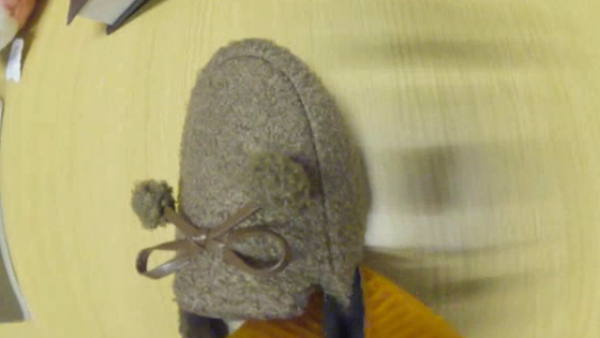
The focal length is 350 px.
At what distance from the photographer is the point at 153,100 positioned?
0.215 metres

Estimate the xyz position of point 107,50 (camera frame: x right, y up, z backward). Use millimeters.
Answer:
(-161, 99, -233)

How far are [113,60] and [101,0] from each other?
0.184 ft

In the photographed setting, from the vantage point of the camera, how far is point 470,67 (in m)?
0.173

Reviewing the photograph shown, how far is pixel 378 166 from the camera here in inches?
7.02

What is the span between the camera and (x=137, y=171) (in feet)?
0.694

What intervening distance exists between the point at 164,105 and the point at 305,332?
17.8 centimetres

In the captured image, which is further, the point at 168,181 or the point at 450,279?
the point at 168,181

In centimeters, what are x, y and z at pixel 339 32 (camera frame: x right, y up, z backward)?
(2.2, 9.3, -19.1)

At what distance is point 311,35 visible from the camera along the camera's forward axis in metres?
0.195

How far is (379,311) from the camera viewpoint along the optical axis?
108 millimetres

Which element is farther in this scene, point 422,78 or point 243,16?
point 243,16

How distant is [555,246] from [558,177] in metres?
0.046

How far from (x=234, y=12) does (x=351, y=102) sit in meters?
0.111

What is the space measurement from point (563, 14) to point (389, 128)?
0.522 ft

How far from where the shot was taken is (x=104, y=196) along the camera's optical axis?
8.54 inches

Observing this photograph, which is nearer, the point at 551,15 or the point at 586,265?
the point at 586,265

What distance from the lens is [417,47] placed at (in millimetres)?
180

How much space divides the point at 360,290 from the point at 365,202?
0.065m

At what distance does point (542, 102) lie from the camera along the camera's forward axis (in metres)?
0.161

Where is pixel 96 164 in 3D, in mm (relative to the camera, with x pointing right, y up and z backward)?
(-149, -3, -221)
